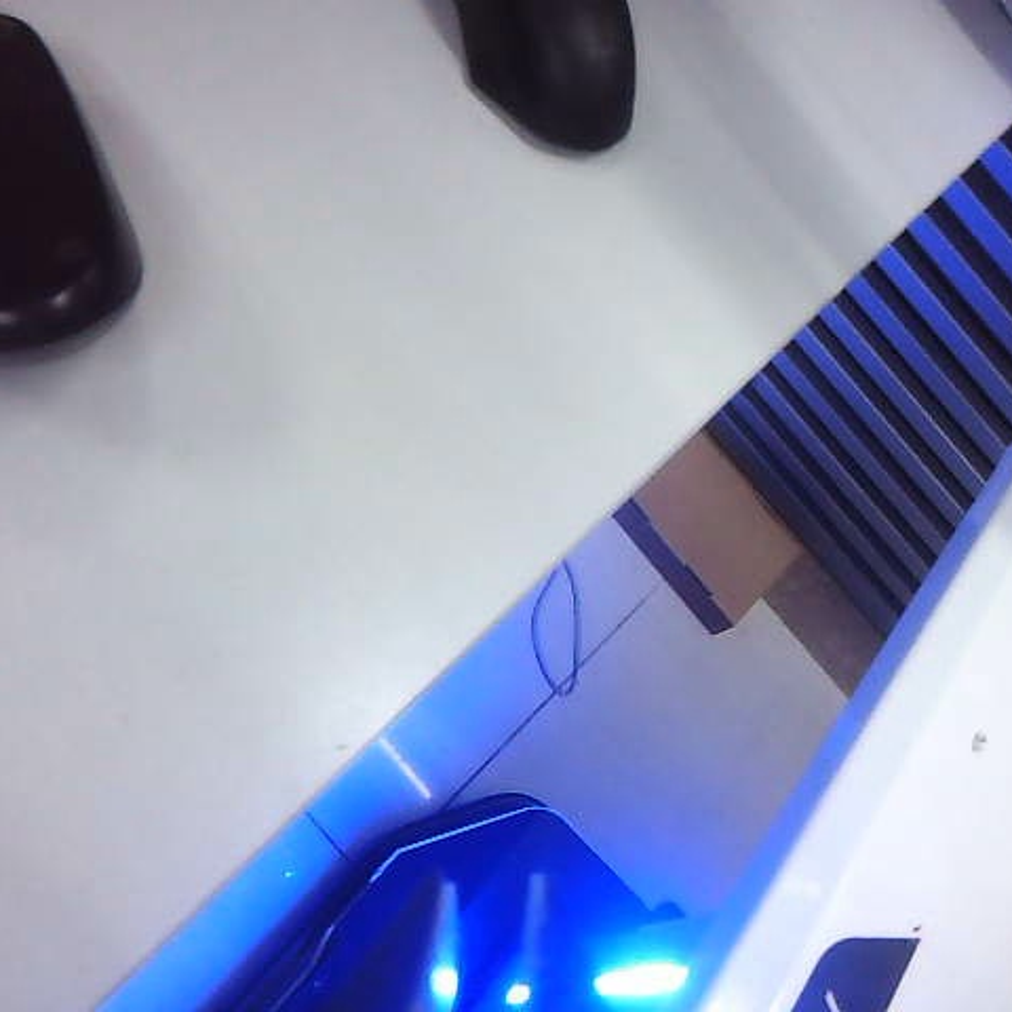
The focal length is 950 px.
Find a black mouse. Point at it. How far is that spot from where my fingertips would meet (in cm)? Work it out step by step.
Where the fingertips would meet: at (491, 892), depth ≈ 9.5 cm
Black mouse: at (555, 62), depth ≈ 33.3 cm
Forward = object depth − fingertip depth = 33.3 − 9.5 = 23.8 cm
Right of the fingertips ≈ -0.1 cm
Down from the fingertips ≈ -19.3 cm
Distance = √(forward² + right² + down²) = √(23.8² + (-0.1)² + (-19.3)²) = 30.6 cm
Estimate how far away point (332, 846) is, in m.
0.95
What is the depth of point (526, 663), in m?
1.10
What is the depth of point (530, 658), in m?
1.10
